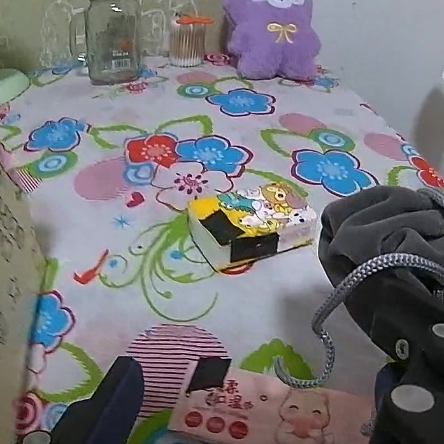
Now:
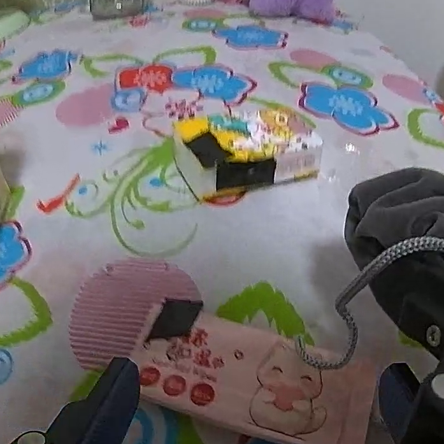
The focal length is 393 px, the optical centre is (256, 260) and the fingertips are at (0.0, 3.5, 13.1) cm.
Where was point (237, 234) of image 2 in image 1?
[250, 299]
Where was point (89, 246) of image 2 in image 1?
[127, 314]
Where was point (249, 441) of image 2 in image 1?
out of view
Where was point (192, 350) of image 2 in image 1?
[226, 396]
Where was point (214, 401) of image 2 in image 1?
[248, 435]
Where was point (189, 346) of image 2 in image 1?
[223, 393]
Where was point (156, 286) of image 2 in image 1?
[190, 347]
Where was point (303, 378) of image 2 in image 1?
[314, 411]
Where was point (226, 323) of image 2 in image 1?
[250, 374]
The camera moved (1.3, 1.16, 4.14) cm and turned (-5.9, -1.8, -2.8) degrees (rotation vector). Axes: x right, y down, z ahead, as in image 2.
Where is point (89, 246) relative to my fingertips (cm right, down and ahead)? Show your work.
Same point in image 1: (127, 314)
Lens distortion: too large to triangulate
Estimated depth ≈ 17.9 cm
Right of the camera ≈ -8.1 cm
Down from the camera ≈ -0.7 cm
Offset = (right, down, depth) − fingertips = (-8.1, -0.7, 17.9) − (0.0, 3.5, 13.1) = (-8.1, -4.2, 4.8) cm
Is that point where the fingertips would close? no
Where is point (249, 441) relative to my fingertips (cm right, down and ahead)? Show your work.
Same point in image 1: out of view, so can't triangulate
Estimated depth ≈ 13.0 cm
Right of the camera ≈ -0.2 cm
Down from the camera ≈ 6.4 cm
Offset = (right, down, depth) − fingertips = (-0.2, 6.4, 13.0) − (0.0, 3.5, 13.1) = (-0.2, 2.9, -0.1) cm
Is that point where the fingertips would close? no
